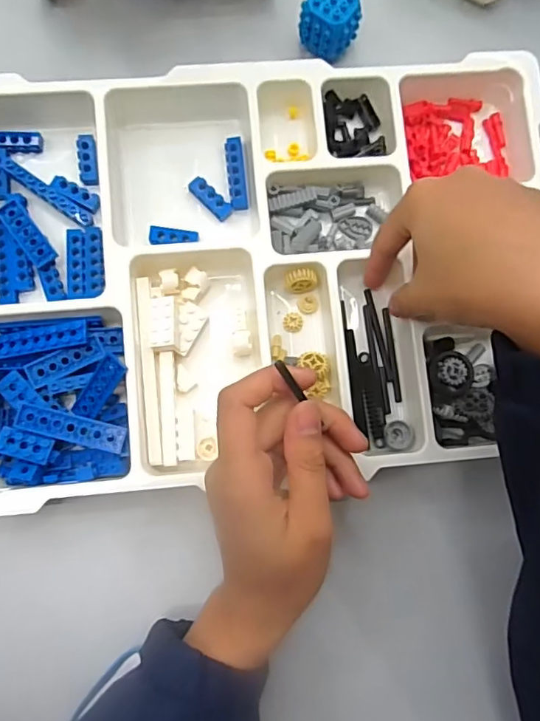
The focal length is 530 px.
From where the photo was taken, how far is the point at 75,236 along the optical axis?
0.349 meters

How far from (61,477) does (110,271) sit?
12.8 cm

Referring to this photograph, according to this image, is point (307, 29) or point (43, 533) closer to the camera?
point (43, 533)

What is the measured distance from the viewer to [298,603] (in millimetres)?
262

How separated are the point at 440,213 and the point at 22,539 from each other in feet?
0.999

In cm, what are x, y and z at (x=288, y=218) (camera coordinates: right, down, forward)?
(1.1, -9.0, 35.6)

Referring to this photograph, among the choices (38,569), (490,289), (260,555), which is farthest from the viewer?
(38,569)

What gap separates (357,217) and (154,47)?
0.629ft

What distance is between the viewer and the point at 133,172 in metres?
0.367

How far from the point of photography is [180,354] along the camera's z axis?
339 mm

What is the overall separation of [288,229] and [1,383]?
0.202 m

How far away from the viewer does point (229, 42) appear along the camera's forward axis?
40.3 cm

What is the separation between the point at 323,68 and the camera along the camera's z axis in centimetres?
35.6

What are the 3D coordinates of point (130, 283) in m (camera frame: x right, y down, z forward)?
(-0.085, -0.045, 0.329)

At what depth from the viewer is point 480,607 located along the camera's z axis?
1.070 ft

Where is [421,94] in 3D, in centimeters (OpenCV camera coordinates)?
(10.4, -18.1, 38.4)

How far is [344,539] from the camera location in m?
0.338

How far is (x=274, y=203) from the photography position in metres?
0.355

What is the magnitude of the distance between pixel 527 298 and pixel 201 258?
0.207 m

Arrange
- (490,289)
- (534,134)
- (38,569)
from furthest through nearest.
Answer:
(534,134), (38,569), (490,289)

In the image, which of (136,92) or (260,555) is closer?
(260,555)

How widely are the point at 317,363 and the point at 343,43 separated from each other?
0.220 m
